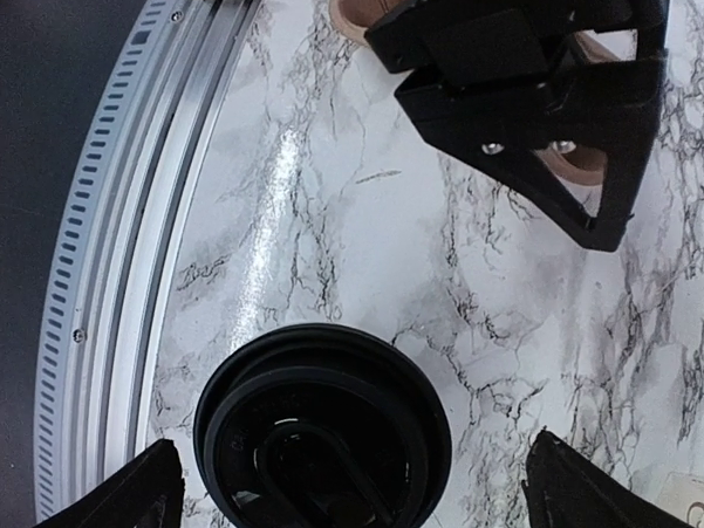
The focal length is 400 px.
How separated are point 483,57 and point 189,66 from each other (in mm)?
278

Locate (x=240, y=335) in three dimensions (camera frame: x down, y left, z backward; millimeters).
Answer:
(45, 70, -247)

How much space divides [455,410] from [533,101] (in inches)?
7.82

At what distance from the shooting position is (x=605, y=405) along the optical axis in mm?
219

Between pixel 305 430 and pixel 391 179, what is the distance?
175 mm

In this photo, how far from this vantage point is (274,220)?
0.830ft

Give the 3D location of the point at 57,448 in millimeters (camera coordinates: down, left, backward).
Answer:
(158, 250, -256)

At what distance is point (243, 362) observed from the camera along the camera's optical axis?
0.123 metres

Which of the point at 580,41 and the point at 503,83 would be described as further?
the point at 580,41

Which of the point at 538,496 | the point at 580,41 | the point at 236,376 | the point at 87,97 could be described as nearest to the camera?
the point at 538,496

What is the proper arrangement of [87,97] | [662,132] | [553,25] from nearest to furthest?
[553,25] → [662,132] → [87,97]

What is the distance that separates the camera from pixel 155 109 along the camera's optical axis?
10.83 inches

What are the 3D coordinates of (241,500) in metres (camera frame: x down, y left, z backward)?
(0.078, 0.036, -0.115)

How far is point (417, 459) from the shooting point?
11.0 cm

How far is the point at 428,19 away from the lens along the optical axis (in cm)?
7.5

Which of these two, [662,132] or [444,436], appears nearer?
[444,436]

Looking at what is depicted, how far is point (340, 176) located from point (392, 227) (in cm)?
4.7

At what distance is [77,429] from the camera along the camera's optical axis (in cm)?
25.6

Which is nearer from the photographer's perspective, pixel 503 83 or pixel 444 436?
pixel 503 83

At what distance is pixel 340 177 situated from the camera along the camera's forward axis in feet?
0.826

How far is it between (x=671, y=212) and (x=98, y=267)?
42.6cm

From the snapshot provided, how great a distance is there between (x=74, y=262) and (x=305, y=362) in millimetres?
259

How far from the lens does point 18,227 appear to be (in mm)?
281
